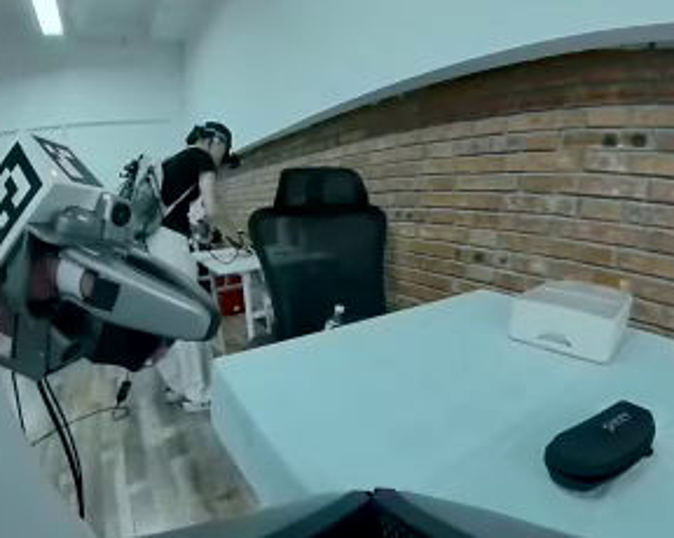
**Which has the larger distance to the camera, the spot at pixel (487, 394) or the spot at pixel (562, 426)?**
The spot at pixel (487, 394)

**is the spot at pixel (562, 511) more distant from the lens than the spot at pixel (76, 431)**
No

**please estimate depth for the spot at pixel (92, 506)**
105.8 centimeters

**how much farther is the spot at pixel (399, 73) compared to the spot at pixel (654, 155)**
51.7 centimeters

**Measure how far the spot at pixel (76, 431) and the spot at pixel (562, 511) are from each other.**
211.2 centimeters

